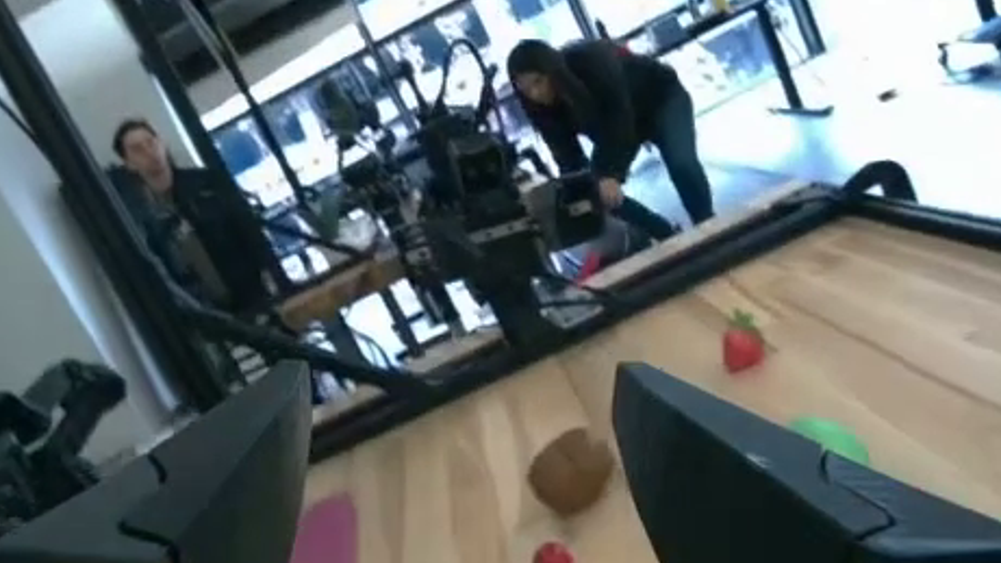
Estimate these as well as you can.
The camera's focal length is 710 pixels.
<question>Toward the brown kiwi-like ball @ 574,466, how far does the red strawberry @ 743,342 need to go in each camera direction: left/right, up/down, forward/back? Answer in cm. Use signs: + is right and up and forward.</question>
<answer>(-15.9, -8.4, -7.2)</answer>
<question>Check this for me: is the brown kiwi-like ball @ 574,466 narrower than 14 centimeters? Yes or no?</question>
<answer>yes</answer>
